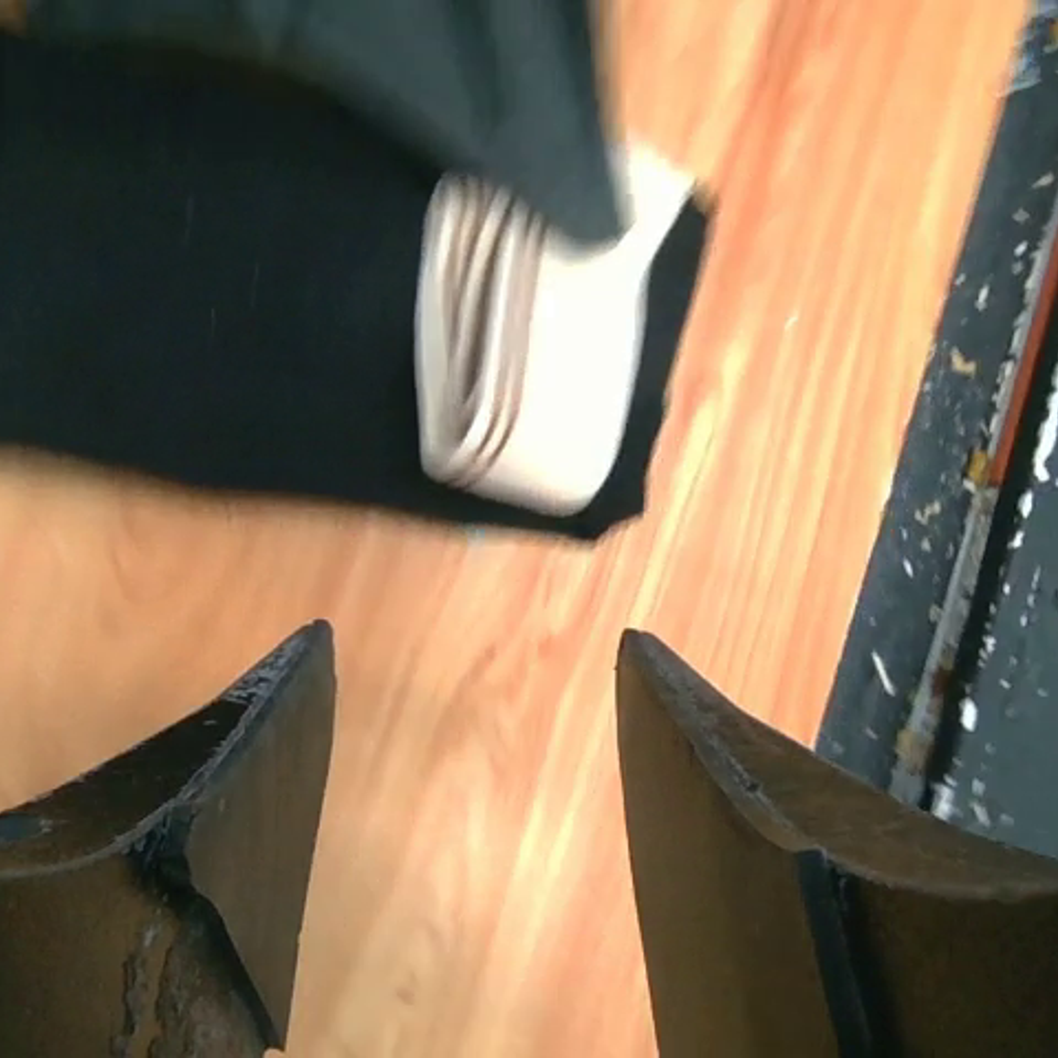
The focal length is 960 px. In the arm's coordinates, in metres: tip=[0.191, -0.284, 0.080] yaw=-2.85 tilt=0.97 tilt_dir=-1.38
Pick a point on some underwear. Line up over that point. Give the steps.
Underwear: at (173, 309)
Going straight down, the gripper lands at: (427, 634)
Error right in the image ≈ -0.059 m
Error up in the image ≈ 0.072 m
Image right, in the arm's axes = (cos(yaw), sin(yaw)) = (cos(-2.85), sin(-2.85)) = (-0.958, -0.287)
Image up, in the arm's axes = (-sin(yaw), cos(yaw)) = (0.287, -0.958)
Move = error right · image right + error up · image up = -0.059 · (-0.958, -0.287) + 0.072 · (0.287, -0.958) = (0.077, -0.052) m
Target = tip + move = (0.191, -0.284) + (0.077, -0.052) = (0.268, -0.336) m
Distance to move = √(0.077² + (-0.052)²) = 0.093 m
Lined up before the move (within 0.02 m)? 0.093 ≥ 0.02, so no
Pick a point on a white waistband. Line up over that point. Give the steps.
White waistband: at (527, 333)
Going straight down, the gripper lands at: (427, 634)
Error right in the image ≈ 0.017 m
Error up in the image ≈ 0.065 m
Image right, in the arm's axes = (cos(yaw), sin(yaw)) = (cos(-2.85), sin(-2.85)) = (-0.958, -0.287)
Image up, in the arm's axes = (-sin(yaw), cos(yaw)) = (0.287, -0.958)
Move = error right · image right + error up · image up = 0.017 · (-0.958, -0.287) + 0.065 · (0.287, -0.958) = (0.002, -0.067) m
Target = tip + move = (0.191, -0.284) + (0.002, -0.067) = (0.193, -0.351) m
Distance to move = √(0.002² + (-0.067)²) = 0.067 m
Lined up before the move (within 0.02 m)? 0.067 ≥ 0.02, so no
